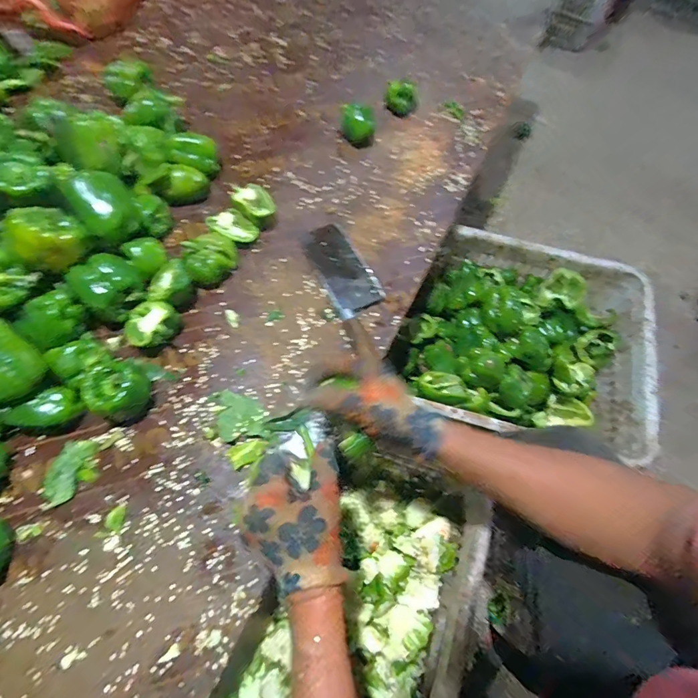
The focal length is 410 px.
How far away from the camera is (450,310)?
73.5 cm

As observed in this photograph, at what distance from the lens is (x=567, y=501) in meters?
0.335

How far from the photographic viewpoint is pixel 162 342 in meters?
0.510

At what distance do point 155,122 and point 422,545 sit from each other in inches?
27.48

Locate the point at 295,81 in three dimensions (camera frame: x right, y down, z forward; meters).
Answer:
(-0.096, -0.483, 0.733)

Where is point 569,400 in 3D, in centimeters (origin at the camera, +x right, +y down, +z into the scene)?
(39.2, 9.2, 71.9)

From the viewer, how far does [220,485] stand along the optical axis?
458 millimetres

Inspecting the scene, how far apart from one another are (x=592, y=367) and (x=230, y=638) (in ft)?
2.285

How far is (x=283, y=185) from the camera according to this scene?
2.064 ft

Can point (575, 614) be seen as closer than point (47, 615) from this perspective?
No

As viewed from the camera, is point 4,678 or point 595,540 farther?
point 4,678

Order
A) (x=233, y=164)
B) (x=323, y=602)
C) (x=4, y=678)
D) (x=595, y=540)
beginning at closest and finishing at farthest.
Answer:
1. (x=323, y=602)
2. (x=595, y=540)
3. (x=4, y=678)
4. (x=233, y=164)

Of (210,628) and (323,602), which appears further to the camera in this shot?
(210,628)

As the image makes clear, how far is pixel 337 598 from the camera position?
30.3 centimetres

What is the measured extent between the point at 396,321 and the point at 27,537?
0.484m

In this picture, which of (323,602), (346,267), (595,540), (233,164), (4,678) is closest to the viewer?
(323,602)

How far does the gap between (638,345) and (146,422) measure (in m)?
0.741

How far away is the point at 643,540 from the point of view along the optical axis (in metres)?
0.313

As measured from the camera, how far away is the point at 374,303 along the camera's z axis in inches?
21.93

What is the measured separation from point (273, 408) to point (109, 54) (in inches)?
29.15

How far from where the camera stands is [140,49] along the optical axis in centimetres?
73.3

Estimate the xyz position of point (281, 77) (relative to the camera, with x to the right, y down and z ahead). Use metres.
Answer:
(-0.122, -0.491, 0.735)

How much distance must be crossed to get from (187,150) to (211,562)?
0.552 m
